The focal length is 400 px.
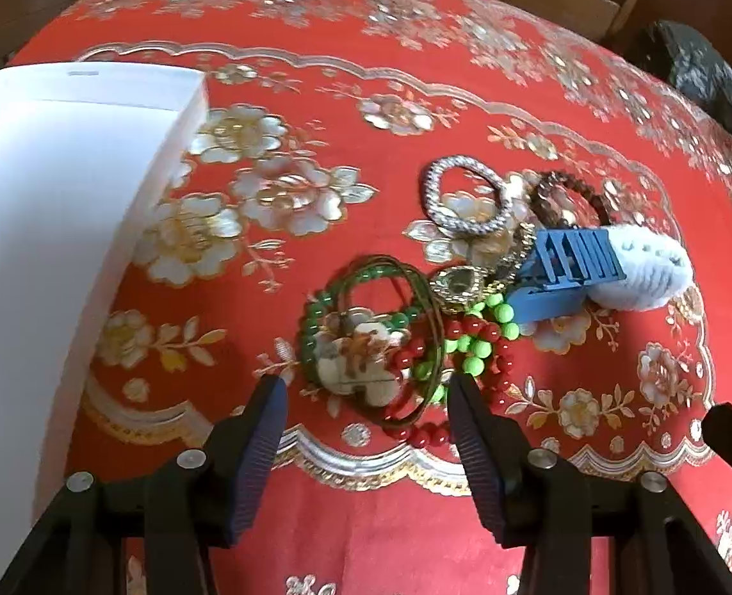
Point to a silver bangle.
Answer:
(463, 198)

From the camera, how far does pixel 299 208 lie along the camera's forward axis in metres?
0.204

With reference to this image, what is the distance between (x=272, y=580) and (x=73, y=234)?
19.6cm

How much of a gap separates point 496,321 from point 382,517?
0.355 ft

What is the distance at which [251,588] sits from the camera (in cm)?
12.8

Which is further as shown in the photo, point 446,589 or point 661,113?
point 661,113

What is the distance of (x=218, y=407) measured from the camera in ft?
0.515

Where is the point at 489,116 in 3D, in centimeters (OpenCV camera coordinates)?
(9.6, -14.0, 27.2)

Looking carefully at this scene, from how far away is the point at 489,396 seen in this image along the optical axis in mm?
179

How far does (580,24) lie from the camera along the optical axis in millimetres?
639

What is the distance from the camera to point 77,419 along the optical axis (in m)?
0.138

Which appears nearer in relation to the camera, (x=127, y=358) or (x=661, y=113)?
(x=127, y=358)

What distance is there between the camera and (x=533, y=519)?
0.204ft

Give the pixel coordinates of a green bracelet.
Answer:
(342, 301)

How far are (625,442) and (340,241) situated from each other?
0.670 feet

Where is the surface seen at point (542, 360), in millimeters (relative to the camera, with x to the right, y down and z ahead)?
(95, 35, 196)

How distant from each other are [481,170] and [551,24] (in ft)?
1.303

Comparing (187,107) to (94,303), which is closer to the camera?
(94,303)

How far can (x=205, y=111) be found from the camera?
210mm
